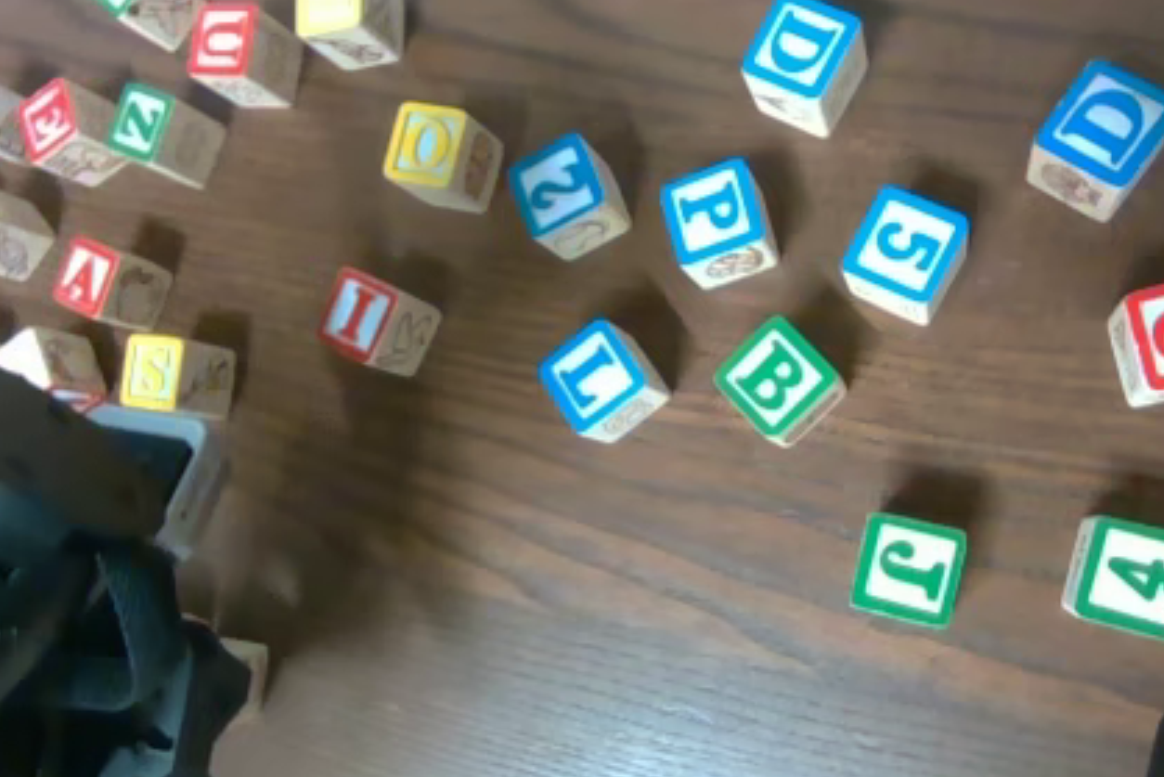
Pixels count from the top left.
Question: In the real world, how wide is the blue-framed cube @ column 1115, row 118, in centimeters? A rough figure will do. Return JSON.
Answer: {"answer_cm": 3}

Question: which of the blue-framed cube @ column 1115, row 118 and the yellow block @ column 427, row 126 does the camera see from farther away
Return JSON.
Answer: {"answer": "yellow block"}

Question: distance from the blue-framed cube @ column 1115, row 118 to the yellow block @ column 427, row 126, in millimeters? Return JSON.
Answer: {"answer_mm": 232}

